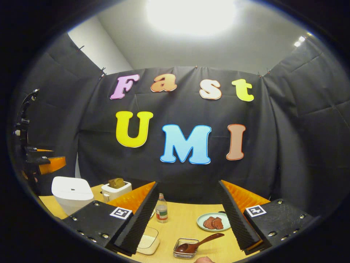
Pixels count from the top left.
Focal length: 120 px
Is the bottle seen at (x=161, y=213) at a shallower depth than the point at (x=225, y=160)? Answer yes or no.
yes
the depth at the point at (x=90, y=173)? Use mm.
Looks like 824 mm.
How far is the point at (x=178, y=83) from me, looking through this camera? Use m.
0.970 m.
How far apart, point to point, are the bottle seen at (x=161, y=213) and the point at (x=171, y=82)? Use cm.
Roughly 109.9 cm in a straight line.
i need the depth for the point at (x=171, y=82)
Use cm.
Roughly 98.4 cm from the viewpoint.
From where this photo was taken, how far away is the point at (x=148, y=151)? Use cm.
Close to 85.8 cm.
